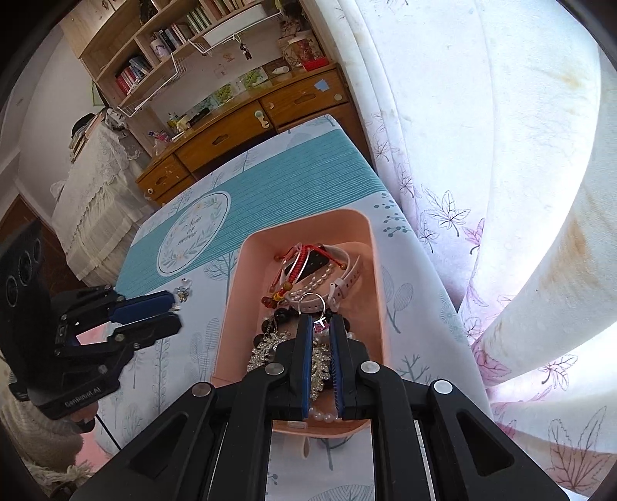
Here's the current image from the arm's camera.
- which is nearer, pixel [248, 333] or pixel [326, 202]
- Pixel [248, 333]
- pink tray visible?
- Yes
- the depth at pixel [146, 368]? [metres]
- Approx. 0.261 meters
- The round printed wreath emblem near [195, 233] nearer to the lens than pixel [138, 300]?
- No
